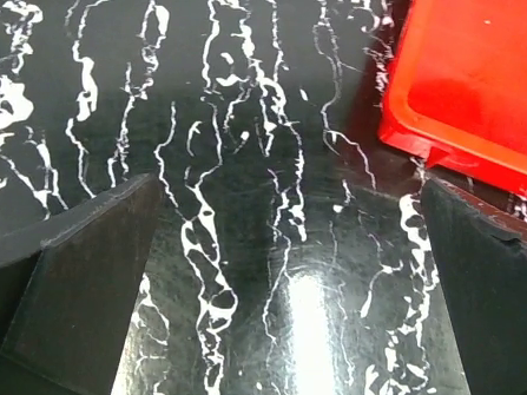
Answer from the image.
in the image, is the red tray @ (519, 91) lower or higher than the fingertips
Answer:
The red tray @ (519, 91) is higher in the image.
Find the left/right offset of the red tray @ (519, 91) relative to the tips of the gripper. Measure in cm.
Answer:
For the red tray @ (519, 91): 19.6 centimeters to the right.
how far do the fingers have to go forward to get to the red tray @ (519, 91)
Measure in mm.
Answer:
About 208 millimeters along the axis.
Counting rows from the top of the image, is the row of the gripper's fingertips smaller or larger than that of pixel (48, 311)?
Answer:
The row number is smaller for the gripper's fingertips.
